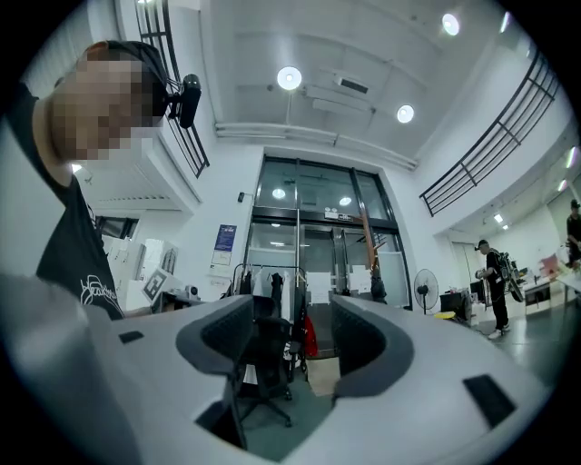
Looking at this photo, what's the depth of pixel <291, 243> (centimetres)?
roughly 251.8 cm
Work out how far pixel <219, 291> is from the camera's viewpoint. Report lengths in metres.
roughly 1.720 m
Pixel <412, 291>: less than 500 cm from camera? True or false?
true
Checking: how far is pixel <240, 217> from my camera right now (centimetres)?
roughly 221.6 cm
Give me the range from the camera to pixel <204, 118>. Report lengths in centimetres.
roughly 214.0 cm
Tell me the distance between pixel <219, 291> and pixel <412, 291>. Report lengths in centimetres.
roughly 371.6 cm
